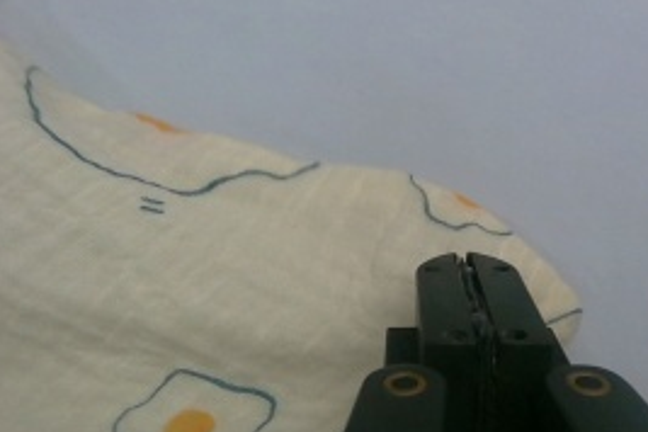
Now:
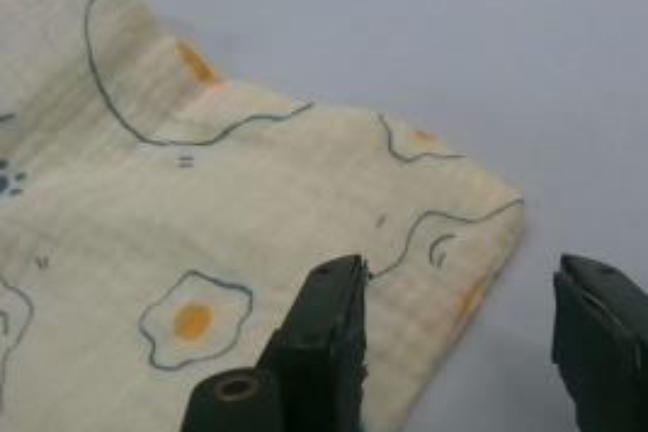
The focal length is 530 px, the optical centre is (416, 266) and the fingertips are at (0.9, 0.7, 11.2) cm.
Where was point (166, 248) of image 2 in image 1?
[143, 339]
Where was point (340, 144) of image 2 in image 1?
[364, 207]
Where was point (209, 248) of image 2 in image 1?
[208, 340]
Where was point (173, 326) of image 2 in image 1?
out of view
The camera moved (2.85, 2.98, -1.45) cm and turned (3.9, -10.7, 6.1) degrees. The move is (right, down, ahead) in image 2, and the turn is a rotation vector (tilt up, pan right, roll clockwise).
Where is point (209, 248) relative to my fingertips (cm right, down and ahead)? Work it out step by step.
Match in image 1: (208, 340)
Lens distortion: small
Corrected for the turn = (208, 340) rotated by (-3.9, 10.7, -6.1) degrees = (324, 388)
Shift in y = 388 - 248 = 140 px
Pixels from centre = 388 - 266 = 122 px
Depth = (focal length * move down - pixels from centre * move ahead) / shift = (530 * 2.98 - 122 * (-1.45)) / 140 = (1579.4 - (-176.9)) / 140 = 1756.3 / 140 = 12.5 cm
Right of the camera = (x - centre x) * depth / focal length = (209 - 416) * 12.5 / 530 = -4.9 cm
Down from the camera = (y - centre y) * depth / focal length = (248 - 266) * 12.5 / 530 = -0.4 cm
From the fingertips = (right, down, depth) - fingertips = (-4.9, -0.4, 12.5) - (0.9, 0.7, 11.2) = (-5.8, -1.1, 1.3) cm
If I closed now, would that point be between the fingertips? no
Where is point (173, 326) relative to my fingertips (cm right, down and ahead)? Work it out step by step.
Match in image 1: out of view, so can't triangulate
Estimated depth ≈ 12.3 cm
Right of the camera = (x - centre x) * depth / focal length = (173 - 416) * 12.3 / 530 = -5.6 cm
Down from the camera = (y - centre y) * depth / focal length = (326 - 266) * 12.3 / 530 = 1.4 cm
From the fingertips = (right, down, depth) - fingertips = (-5.6, 1.4, 12.3) - (0.9, 0.7, 11.2) = (-6.5, 0.7, 1.1) cm
If I closed now, would that point be between the fingertips? no
